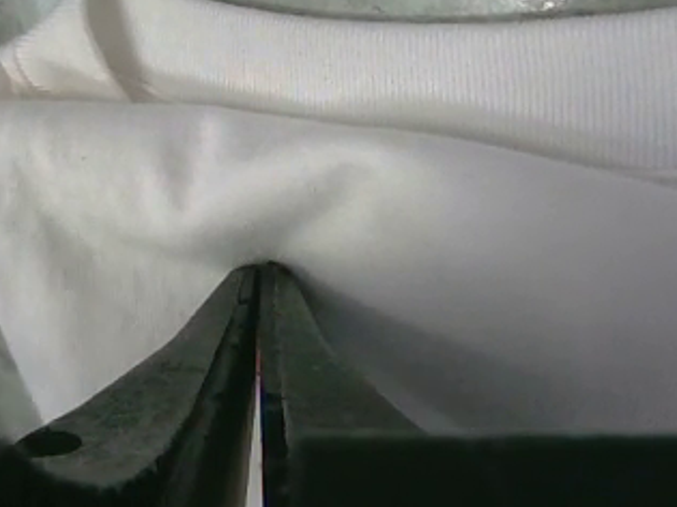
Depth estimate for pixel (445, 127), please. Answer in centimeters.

Depth: 11.9cm.

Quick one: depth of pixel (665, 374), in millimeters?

Close to 115mm.

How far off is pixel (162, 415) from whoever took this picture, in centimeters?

It's 8.3cm away.

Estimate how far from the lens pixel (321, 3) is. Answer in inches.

Roughly 4.9in.

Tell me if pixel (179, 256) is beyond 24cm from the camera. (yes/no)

no

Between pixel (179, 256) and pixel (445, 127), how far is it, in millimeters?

Close to 55mm.

